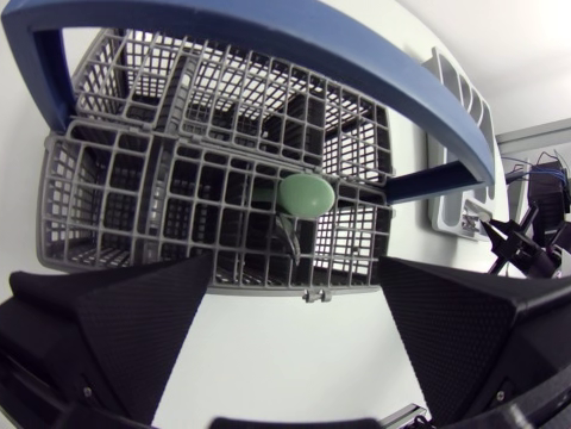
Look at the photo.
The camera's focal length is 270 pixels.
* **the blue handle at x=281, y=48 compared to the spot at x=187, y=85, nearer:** The blue handle at x=281, y=48.
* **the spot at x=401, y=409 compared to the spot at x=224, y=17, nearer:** The spot at x=224, y=17.
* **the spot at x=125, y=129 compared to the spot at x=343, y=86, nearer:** The spot at x=125, y=129.
